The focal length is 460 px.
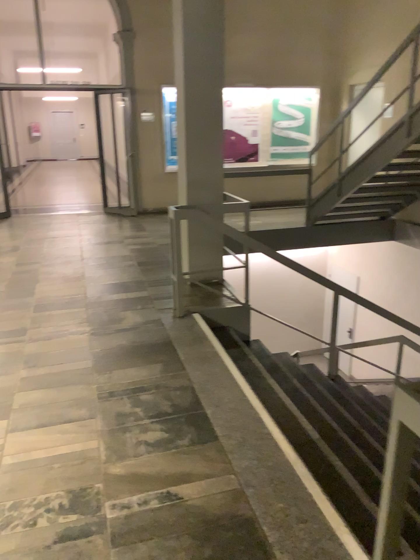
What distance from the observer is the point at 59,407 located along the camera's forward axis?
8.50ft

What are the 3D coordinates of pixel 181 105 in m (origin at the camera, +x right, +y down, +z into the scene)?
(-0.26, -1.57, 4.30)

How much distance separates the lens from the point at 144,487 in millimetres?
2002

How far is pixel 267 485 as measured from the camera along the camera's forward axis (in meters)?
2.01

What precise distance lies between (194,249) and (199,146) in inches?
37.7

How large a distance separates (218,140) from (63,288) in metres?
2.06

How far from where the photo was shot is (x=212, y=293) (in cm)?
434

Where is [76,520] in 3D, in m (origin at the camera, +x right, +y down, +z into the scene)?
(-0.53, 0.98, 1.84)

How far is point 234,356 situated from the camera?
3.43 m

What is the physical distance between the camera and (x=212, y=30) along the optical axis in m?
3.99

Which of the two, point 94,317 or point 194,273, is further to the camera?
point 194,273

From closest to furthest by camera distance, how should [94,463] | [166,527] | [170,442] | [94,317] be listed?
1. [166,527]
2. [94,463]
3. [170,442]
4. [94,317]

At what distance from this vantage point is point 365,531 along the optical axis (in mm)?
1896

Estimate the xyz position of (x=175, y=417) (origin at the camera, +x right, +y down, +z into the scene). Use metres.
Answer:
(-0.18, 0.77, 2.49)

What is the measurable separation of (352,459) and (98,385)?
154cm

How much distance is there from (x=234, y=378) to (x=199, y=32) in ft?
9.72

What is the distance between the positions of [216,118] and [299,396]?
2536mm

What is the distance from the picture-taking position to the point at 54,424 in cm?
244

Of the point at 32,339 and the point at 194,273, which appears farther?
the point at 194,273

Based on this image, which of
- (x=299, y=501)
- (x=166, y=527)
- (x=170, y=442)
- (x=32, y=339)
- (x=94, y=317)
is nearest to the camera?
(x=166, y=527)

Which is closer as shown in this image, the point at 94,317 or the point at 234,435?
the point at 234,435

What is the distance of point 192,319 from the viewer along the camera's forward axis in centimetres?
379

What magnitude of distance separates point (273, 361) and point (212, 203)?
1598 mm
